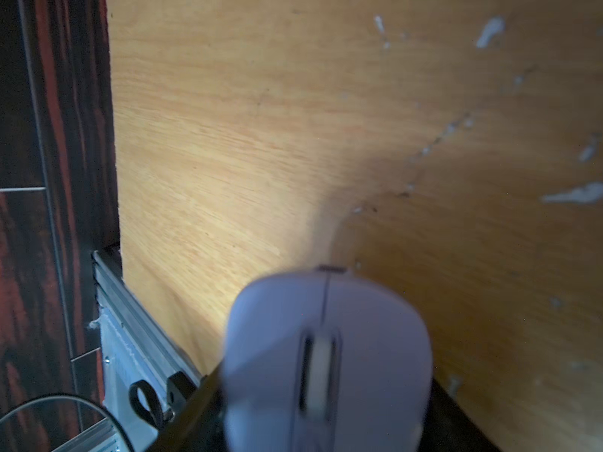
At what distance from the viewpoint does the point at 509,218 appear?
69 millimetres

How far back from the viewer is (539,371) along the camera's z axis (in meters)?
0.070

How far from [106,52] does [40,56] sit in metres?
0.056

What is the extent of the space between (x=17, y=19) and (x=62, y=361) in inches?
14.49

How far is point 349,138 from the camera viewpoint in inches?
3.78

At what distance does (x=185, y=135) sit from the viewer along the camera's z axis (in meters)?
0.168

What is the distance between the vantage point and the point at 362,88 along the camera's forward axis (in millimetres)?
90

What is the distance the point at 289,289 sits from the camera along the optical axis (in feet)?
0.249

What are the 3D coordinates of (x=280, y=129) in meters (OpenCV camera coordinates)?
(-0.009, -0.042, 0.117)

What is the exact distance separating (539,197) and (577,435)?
6.2 cm

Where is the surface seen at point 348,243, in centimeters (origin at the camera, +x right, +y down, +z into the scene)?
(2.0, 0.7, 10.3)

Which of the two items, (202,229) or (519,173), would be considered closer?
(519,173)

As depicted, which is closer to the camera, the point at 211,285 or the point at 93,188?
the point at 211,285

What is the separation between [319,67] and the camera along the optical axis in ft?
0.325

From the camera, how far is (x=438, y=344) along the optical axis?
8.7cm

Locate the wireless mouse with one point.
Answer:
(326, 353)

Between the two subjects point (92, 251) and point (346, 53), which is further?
point (92, 251)

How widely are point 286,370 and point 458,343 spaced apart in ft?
0.191
